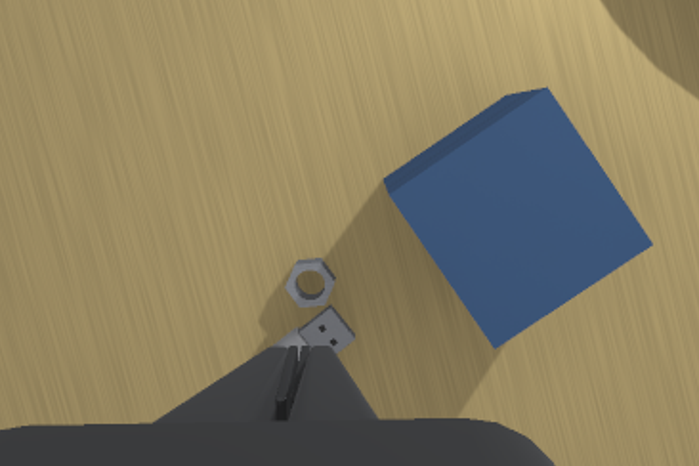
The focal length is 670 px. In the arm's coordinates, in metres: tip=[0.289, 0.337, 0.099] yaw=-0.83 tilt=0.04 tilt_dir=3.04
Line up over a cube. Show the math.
Cube: pixel (516, 212)
Going straight down, the gripper lands at: (317, 301)
Offset right in the image ≈ 0.050 m
Offset up in the image ≈ 0.033 m
Image right, in the arm's axes = (cos(yaw), sin(yaw)) = (cos(-0.83), sin(-0.83)) = (0.675, -0.738)
Image up, in the arm's axes = (-sin(yaw), cos(yaw)) = (0.738, 0.675)
Move = offset right × image right + offset up × image up = 0.050 × (0.675, -0.738) + 0.033 × (0.738, 0.675) = (0.058, -0.015) m
New position = tip + move = (0.289, 0.337) + (0.058, -0.015) = (0.347, 0.322) m
Distance to move = √(0.058² + (-0.015)²) = 0.060 m
Lined up before moving (within 0.02 m)? 0.060 ≥ 0.02, so no
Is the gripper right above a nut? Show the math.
Nut: pixel (300, 293)
Going straight down, the gripper lands at: (317, 301)
Offset right in the image ≈ -0.004 m
Offset up in the image ≈ 0.004 m
Image right, in the arm's axes = (cos(yaw), sin(yaw)) = (cos(-0.83), sin(-0.83)) = (0.675, -0.738)
Image up, in the arm's axes = (-sin(yaw), cos(yaw)) = (0.738, 0.675)
Move = offset right × image right + offset up × image up = -0.004 × (0.675, -0.738) + 0.004 × (0.738, 0.675) = (0.000, 0.006) m
New position = tip + move = (0.289, 0.337) + (0.000, 0.006) = (0.289, 0.343) m
Distance to move = √(0.000² + 0.006²) = 0.006 m
Lined up (within 0.02 m)? 0.006 < 0.02, so yes
